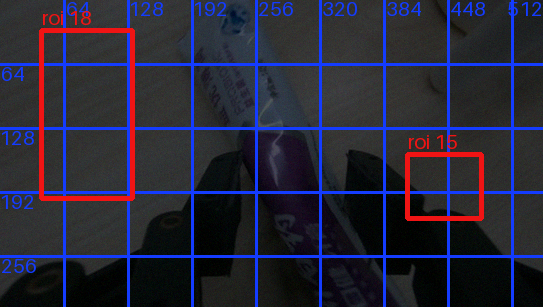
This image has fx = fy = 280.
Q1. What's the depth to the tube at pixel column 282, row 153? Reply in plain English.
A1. The camera is 87 mm from the tube at pixel column 282, row 153.

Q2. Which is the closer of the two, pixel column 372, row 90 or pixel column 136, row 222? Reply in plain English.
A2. It looks like pixel column 136, row 222 is nearer.

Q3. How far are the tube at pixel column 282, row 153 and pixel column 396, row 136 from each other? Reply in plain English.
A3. Just about 75 mm.

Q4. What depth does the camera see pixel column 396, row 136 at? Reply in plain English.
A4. Looks like 135 mm.

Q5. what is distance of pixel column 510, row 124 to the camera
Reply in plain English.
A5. The camera is 141 mm from pixel column 510, row 124.

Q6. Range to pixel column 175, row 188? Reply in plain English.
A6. Somewhere near 122 mm.

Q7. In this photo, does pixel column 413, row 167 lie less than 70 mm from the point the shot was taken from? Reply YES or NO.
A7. NO

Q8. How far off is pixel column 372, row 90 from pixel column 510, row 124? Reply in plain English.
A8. Around 73 mm.

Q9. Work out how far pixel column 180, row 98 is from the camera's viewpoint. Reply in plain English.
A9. Looks like 131 mm.

